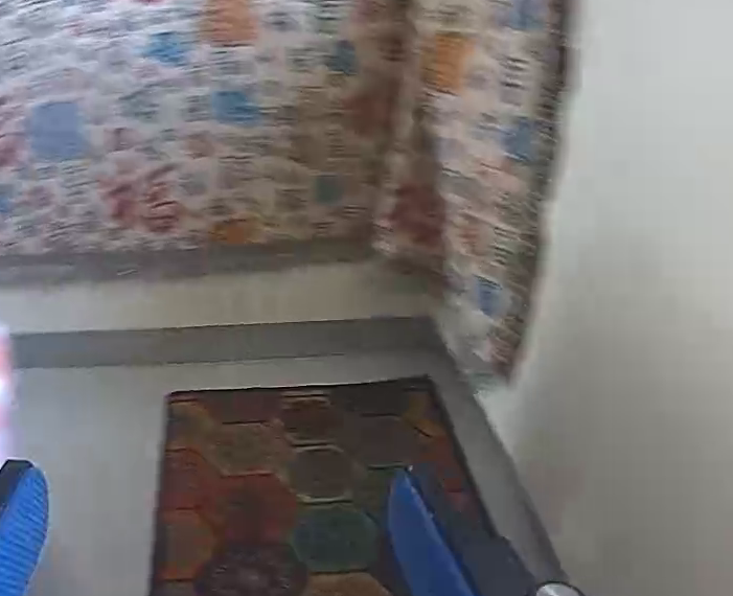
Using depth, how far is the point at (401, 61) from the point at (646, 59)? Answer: 461mm.
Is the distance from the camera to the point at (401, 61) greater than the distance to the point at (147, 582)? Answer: Yes.
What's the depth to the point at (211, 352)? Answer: 1111mm.
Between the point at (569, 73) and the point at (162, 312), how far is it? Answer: 744mm.
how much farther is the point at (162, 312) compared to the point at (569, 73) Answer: 373mm.
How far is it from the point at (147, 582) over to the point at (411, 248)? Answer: 611mm.
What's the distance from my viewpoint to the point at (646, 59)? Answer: 540mm.
